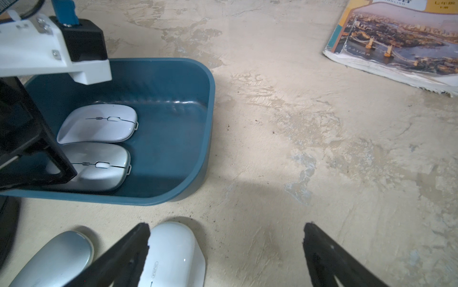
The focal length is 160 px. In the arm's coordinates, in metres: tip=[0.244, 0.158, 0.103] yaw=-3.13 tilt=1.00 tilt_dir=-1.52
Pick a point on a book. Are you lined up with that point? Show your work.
Book: pixel (395, 39)
Where the gripper would land if it went straight down: (232, 238)
Offset right in the picture ≈ 0.276 m
Offset up in the picture ≈ 0.270 m
Picture right, in the arm's axes = (cos(yaw), sin(yaw)) = (cos(-3.13), sin(-3.13)) = (-1.000, -0.012)
Picture up, in the arm's axes = (-sin(yaw), cos(yaw)) = (0.012, -1.000)
Move = offset right × picture right + offset up × picture up = 0.276 × (-1.000, -0.012) + 0.270 × (0.012, -1.000) = (-0.273, -0.273) m
Goal = tip + move = (0.244, 0.158) + (-0.273, -0.273) = (-0.029, -0.115) m
Distance to move = √((-0.273)² + (-0.273)²) = 0.386 m
Lined up (within 0.02 m)? 0.386 ≥ 0.02, so no
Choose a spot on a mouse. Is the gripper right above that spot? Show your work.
Mouse: pixel (105, 123)
Where the gripper would land if it went straight down: (232, 238)
Offset right in the picture ≈ -0.179 m
Offset up in the picture ≈ 0.134 m
Picture right, in the arm's axes = (cos(yaw), sin(yaw)) = (cos(-3.13), sin(-3.13)) = (-1.000, -0.012)
Picture up, in the arm's axes = (-sin(yaw), cos(yaw)) = (0.012, -1.000)
Move = offset right × picture right + offset up × picture up = -0.179 × (-1.000, -0.012) + 0.134 × (0.012, -1.000) = (0.181, -0.132) m
Goal = tip + move = (0.244, 0.158) + (0.181, -0.132) = (0.425, 0.026) m
Distance to move = √(0.181² + (-0.132)²) = 0.224 m
Lined up (within 0.02 m)? 0.224 ≥ 0.02, so no
